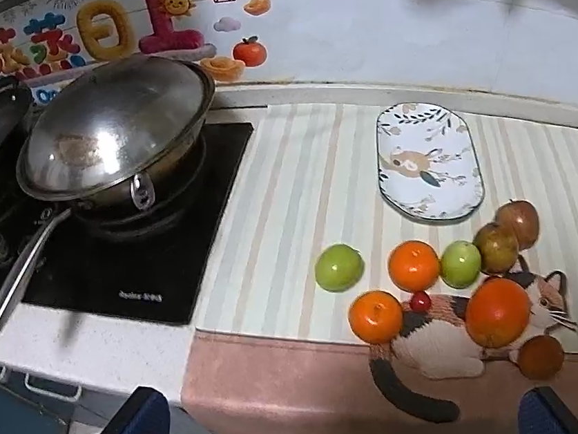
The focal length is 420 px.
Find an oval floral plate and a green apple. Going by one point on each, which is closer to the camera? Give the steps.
Oval floral plate: pixel (429, 177), depth ≈ 63.1 cm
Green apple: pixel (338, 271), depth ≈ 51.0 cm
Depths: 51.0 < 63.1
Answer: green apple
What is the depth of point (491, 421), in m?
0.439
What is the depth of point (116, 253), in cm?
56.9
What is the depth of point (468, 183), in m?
0.614
